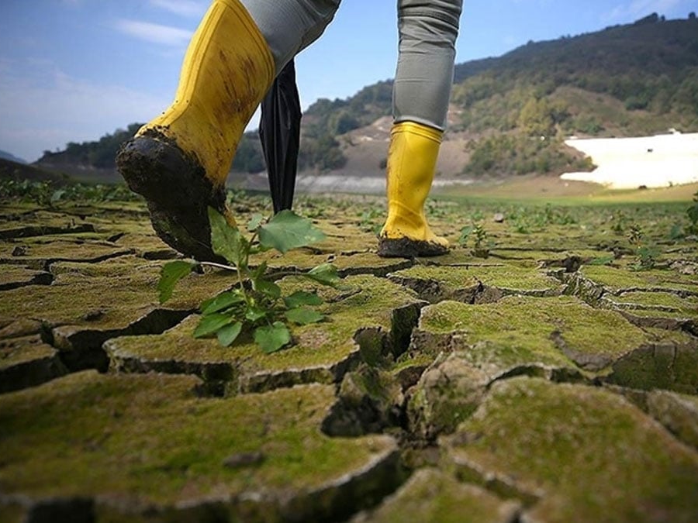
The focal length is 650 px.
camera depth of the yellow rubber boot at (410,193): 5.3 ft
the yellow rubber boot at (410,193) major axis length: 1.1 ft
